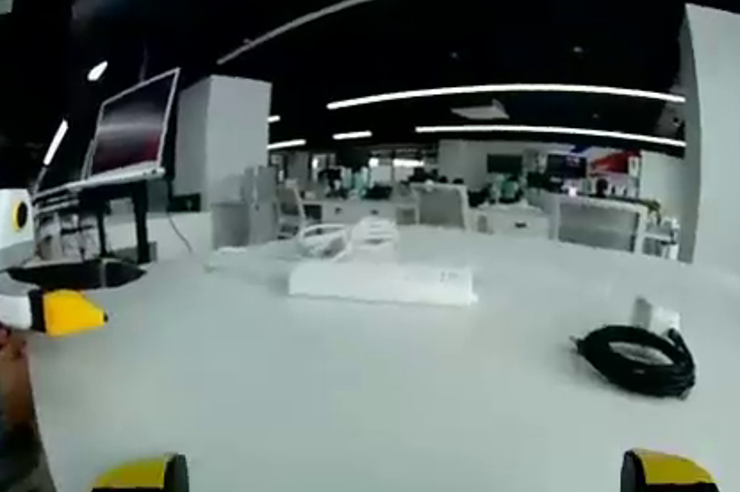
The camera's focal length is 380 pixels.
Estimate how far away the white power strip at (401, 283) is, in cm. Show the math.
Real span: about 20.8 cm
Opposite edges: (291, 274), (472, 289)
Span in the image = sqrt((472 - 291)^2 + (289 - 274)^2) = 182 px
Distance = focal length * real span / span in the image = 380 * 20.8 / 182 = 43.4 cm
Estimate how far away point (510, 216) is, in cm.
253.1
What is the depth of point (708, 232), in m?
2.239
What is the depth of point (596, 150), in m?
4.807
